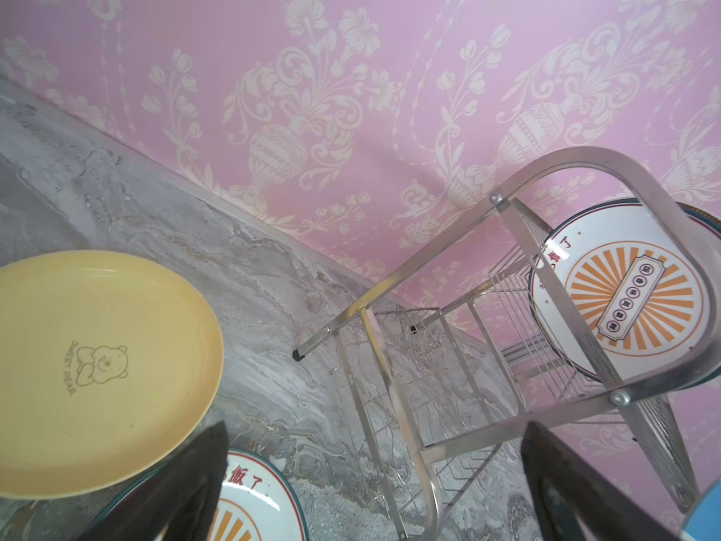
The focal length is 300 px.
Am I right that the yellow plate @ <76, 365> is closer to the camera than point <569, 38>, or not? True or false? True.
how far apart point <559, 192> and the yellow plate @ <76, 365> 696 mm.
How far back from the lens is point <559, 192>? 532 mm.
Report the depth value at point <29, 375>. 260 mm.
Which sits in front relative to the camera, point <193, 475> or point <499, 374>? Point <193, 475>.
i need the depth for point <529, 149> 471 mm.
